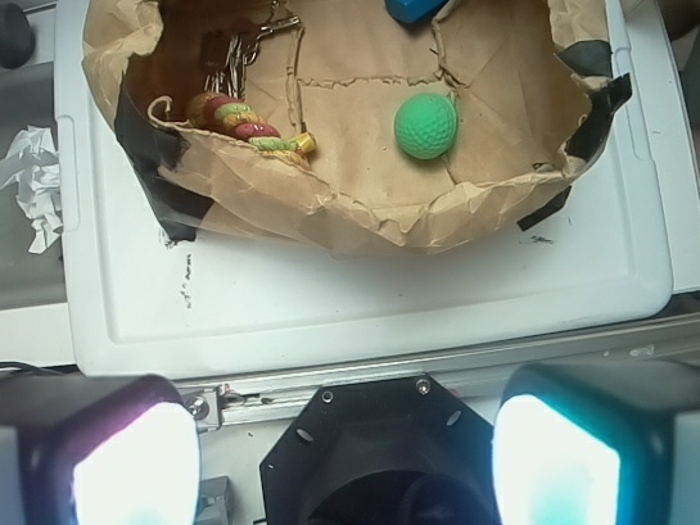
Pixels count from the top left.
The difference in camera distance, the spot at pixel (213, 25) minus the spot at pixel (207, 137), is five inches.
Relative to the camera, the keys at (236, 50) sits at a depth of eleven inches.
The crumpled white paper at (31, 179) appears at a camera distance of twelve inches.
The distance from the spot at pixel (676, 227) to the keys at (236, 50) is thirteen inches.
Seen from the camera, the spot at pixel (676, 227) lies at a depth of eleven inches.
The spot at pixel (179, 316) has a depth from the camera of eleven inches.
